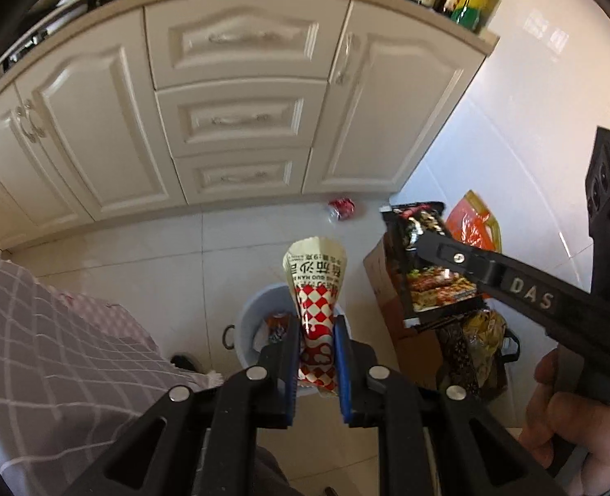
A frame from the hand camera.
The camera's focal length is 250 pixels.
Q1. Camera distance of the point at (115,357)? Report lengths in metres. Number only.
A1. 0.210

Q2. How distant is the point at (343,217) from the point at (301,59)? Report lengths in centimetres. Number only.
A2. 60.1

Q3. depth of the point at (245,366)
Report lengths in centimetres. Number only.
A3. 44.9

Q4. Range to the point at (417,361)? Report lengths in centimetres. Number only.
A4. 63.9

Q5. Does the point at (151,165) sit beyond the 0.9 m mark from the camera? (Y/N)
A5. N

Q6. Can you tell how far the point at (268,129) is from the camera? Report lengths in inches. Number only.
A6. 24.0

